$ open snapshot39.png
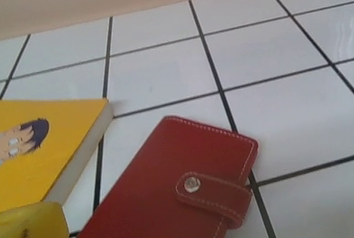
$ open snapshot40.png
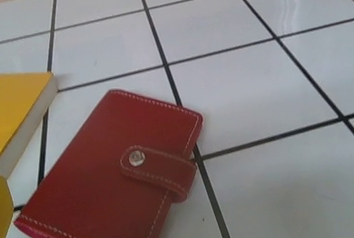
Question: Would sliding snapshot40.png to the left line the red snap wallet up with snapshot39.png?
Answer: no

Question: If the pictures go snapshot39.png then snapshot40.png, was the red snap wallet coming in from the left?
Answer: no

